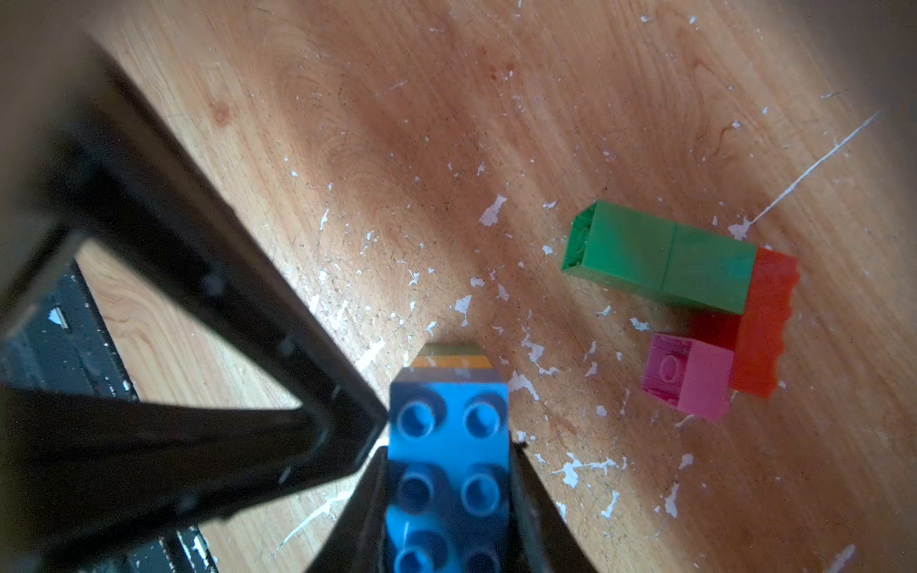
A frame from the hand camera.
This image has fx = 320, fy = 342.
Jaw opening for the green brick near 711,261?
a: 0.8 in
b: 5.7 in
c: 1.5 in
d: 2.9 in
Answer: c
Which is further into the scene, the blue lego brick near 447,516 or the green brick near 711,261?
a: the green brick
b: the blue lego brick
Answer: a
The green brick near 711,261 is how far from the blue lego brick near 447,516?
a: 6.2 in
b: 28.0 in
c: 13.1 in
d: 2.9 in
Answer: a
